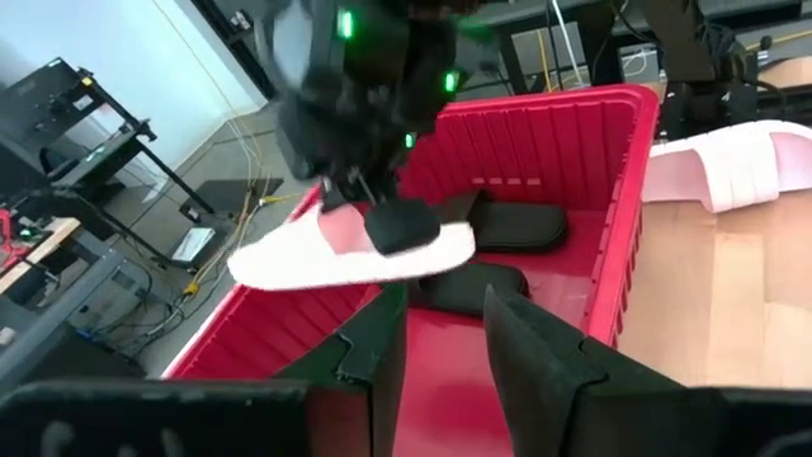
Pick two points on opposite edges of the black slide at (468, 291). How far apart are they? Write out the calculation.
Physical size ≈ 15.3 cm
Edges: (424, 307), (521, 274)
Size in pixels = √((521 − 424)² + (307 − 274)²) = 102 px
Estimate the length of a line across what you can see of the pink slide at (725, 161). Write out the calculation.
Physical size ≈ 10.1 cm
Edges: (719, 130), (736, 207)
Size in pixels = √((736 − 719)² + (207 − 130)²) = 79 px
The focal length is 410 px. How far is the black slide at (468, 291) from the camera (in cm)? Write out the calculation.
Distance from the camera = focal length × physical size / size in pixels = 410 × 15.3 / 102 = 61.5 cm
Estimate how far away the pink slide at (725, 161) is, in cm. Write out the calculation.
Distance from the camera = focal length × physical size / size in pixels = 410 × 10.1 / 79 = 52.4 cm
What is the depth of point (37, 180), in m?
2.784
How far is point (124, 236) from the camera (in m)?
3.120
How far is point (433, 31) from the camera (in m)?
0.268
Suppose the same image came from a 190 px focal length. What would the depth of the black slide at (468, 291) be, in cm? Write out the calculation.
Distance from the camera = focal length × physical size / size in pixels = 190 × 15.3 / 102 = 28.5 cm
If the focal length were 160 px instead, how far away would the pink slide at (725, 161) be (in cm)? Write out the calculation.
Distance from the camera = focal length × physical size / size in pixels = 160 × 10.1 / 79 = 20.5 cm
